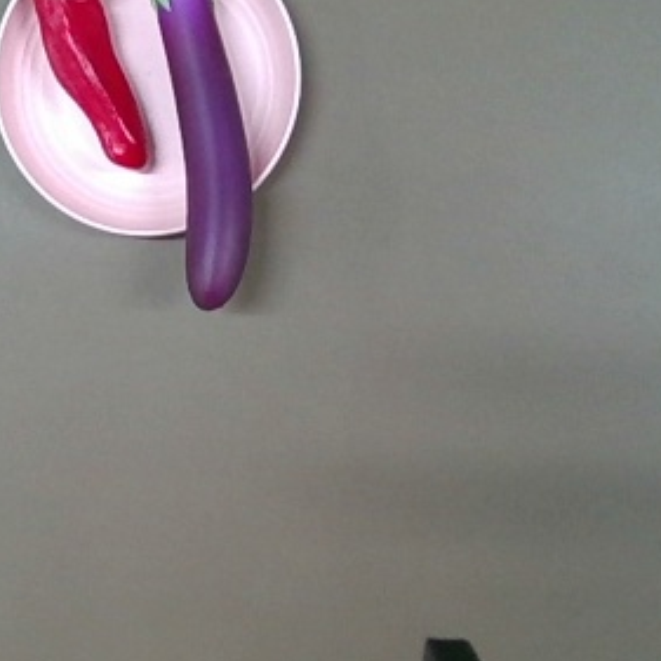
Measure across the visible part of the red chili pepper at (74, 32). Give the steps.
Physical size ≈ 4.1 cm
Edge pixels: (42, 40), (106, 25)
Apparent size = √((106 - 42)² + (40 - 25)²) = 66 px
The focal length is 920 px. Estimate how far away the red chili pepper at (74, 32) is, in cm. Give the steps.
Distance = focal length × physical size / apparent size = 920 × 4.1 / 66 = 57.2 cm
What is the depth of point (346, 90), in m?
0.60
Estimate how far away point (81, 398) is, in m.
0.63
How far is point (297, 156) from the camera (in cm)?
60.5
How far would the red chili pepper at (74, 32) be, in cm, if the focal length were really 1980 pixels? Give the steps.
Distance = focal length × physical size / apparent size = 1980 × 4.1 / 66 = 123.0 cm
